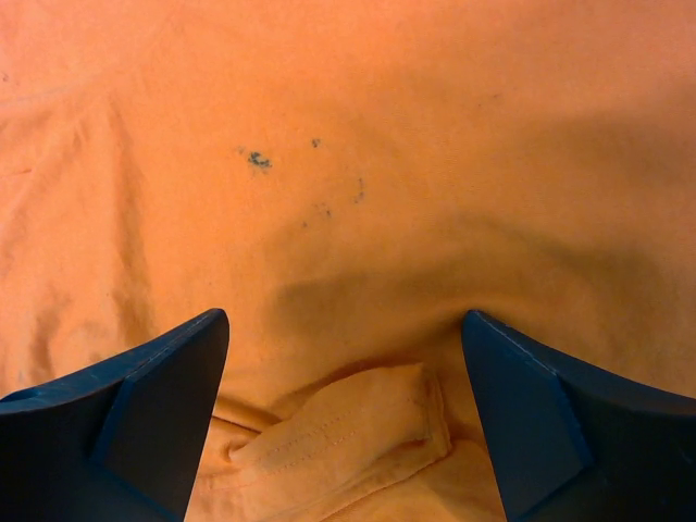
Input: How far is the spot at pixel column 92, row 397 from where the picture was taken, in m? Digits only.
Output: 0.074
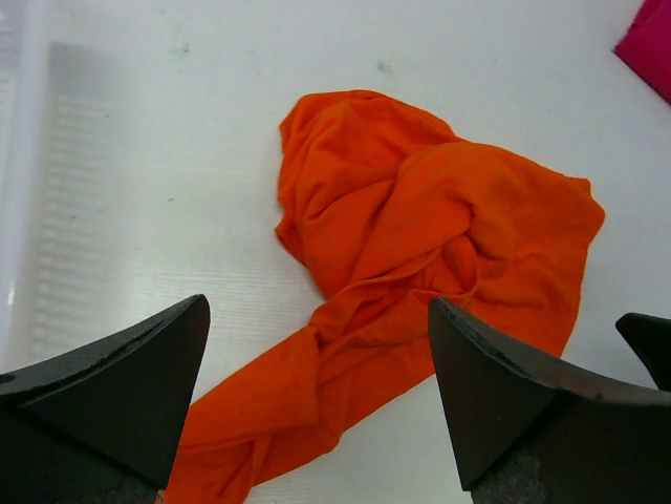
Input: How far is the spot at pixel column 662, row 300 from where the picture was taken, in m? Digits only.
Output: 0.441
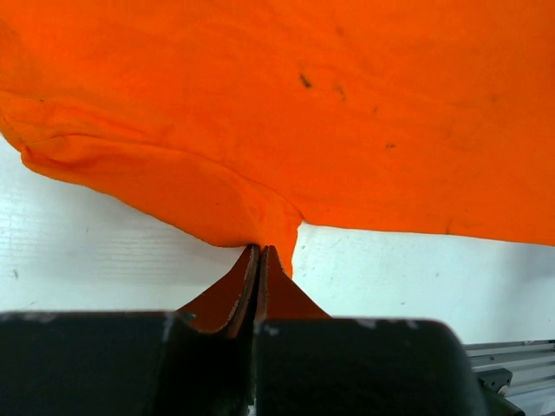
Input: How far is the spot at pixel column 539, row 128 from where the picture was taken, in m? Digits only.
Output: 0.423
